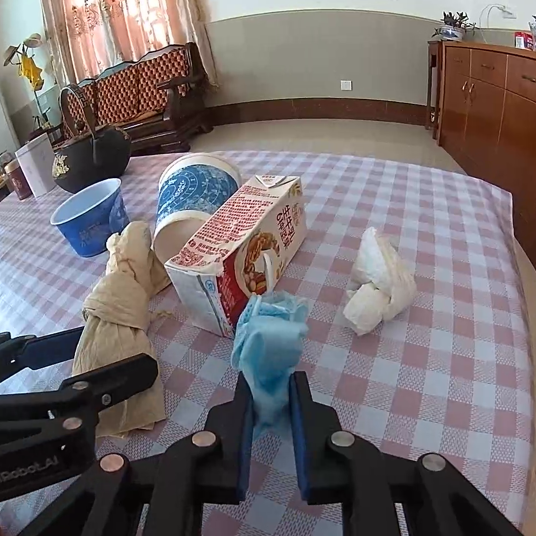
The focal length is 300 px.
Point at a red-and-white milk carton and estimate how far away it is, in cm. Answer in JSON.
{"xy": [246, 240], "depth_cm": 15.6}
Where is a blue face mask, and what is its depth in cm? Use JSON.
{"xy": [271, 337], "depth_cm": 11.0}
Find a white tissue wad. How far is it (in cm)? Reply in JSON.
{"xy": [379, 279], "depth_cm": 14.9}
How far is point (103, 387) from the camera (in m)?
0.11
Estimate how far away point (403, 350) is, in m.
0.15
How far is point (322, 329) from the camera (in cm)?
16.9
